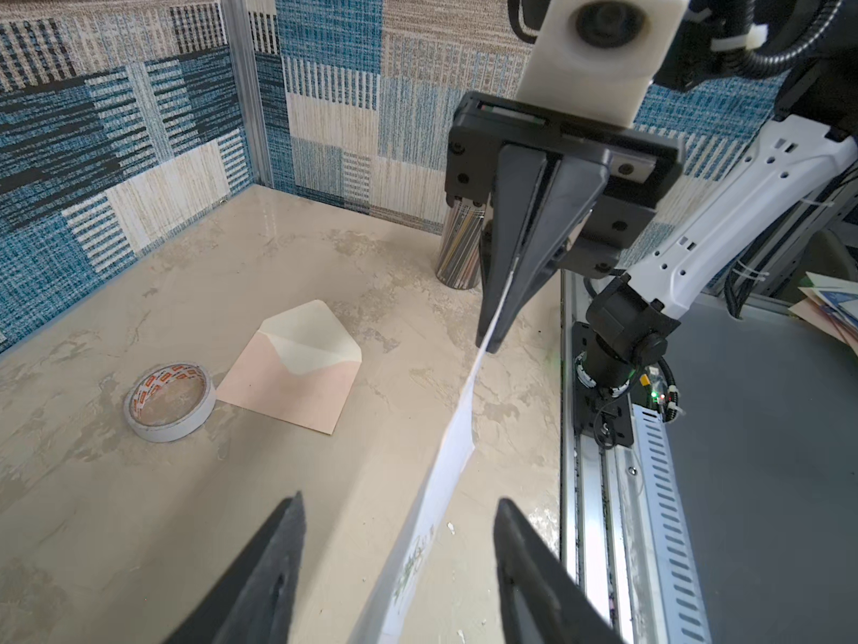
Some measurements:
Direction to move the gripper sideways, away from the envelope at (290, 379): right.
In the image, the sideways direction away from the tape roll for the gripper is right.
